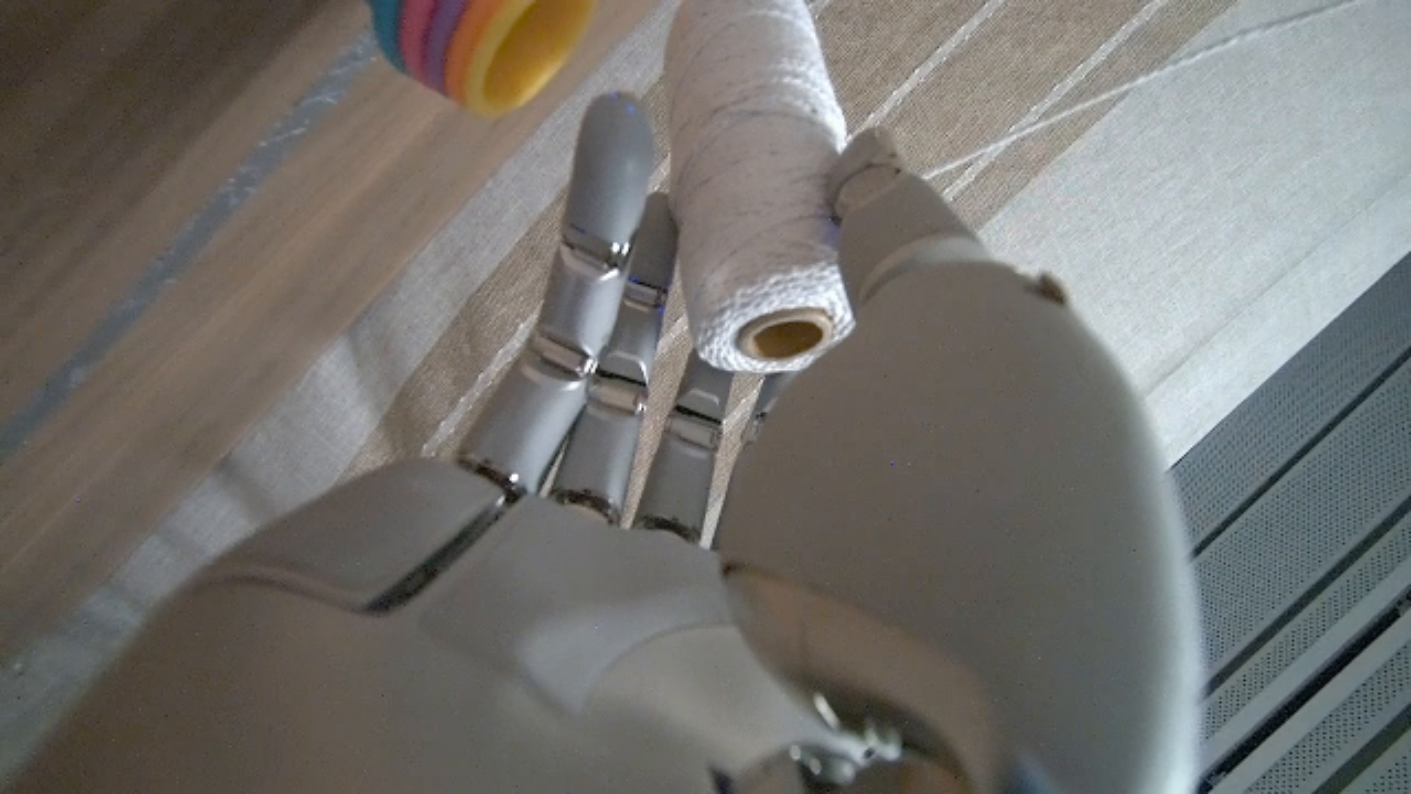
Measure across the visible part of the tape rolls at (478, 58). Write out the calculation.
Real size ≈ 5.2 cm
Edges: (386, 58), (567, 58)
Size in the image = 567 - 386 = 181 px
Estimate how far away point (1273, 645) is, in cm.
104.6
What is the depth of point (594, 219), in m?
0.105
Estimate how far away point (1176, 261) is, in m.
0.581
